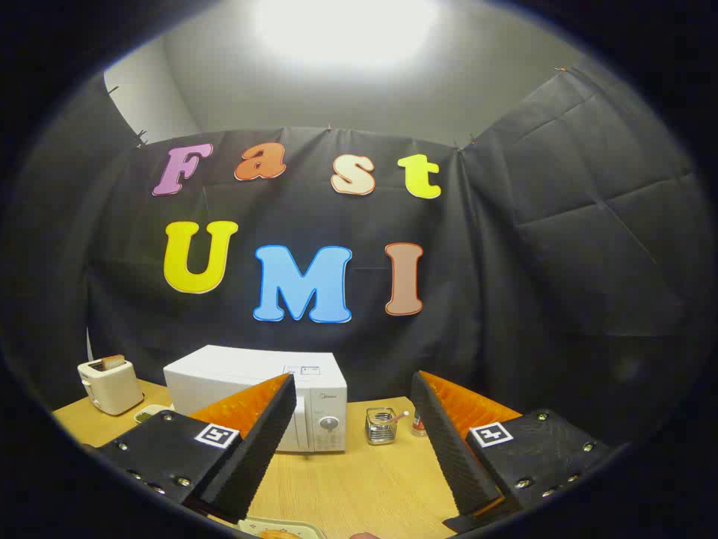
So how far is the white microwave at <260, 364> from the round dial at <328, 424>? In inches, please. 8.9
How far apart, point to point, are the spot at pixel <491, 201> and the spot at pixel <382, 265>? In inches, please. 20.5
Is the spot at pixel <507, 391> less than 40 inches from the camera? yes
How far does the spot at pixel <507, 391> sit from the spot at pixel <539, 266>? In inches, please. 18.8
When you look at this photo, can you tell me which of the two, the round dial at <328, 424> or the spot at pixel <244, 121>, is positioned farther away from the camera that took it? spot at pixel <244, 121>
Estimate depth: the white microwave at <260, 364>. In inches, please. 19.9
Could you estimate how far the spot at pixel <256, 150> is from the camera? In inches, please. 35.7
